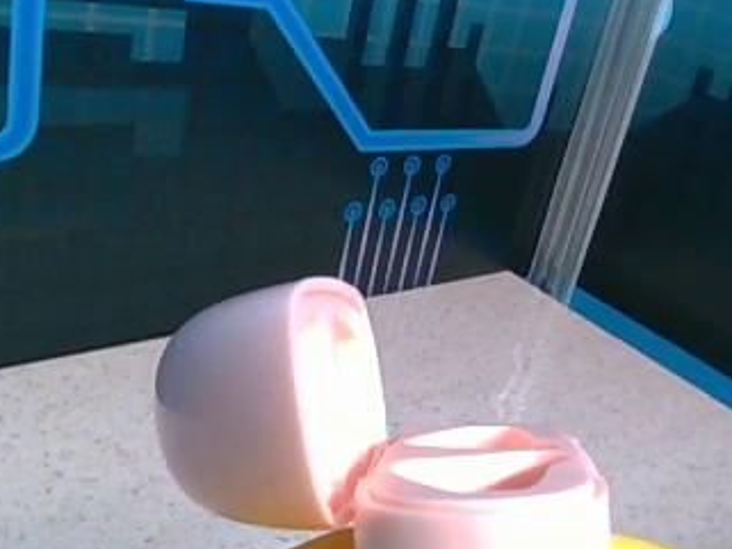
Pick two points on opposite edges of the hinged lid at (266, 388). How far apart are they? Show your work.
Real size ≈ 1.8 cm
Endpoints: (248, 295), (295, 528)
Size in the image = √((295 − 248)² + (528 − 295)²) = 238 px
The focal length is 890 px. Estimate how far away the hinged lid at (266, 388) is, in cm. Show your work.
Distance = focal length × real size ÷ size in the image = 890 × 1.8 ÷ 238 = 6.7 cm
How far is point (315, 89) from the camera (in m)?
0.658
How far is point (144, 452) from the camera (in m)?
0.533
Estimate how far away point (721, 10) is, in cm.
80.8
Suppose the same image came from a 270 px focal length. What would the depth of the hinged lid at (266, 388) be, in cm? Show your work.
Distance = focal length × real size ÷ size in the image = 270 × 1.8 ÷ 238 = 2.0 cm
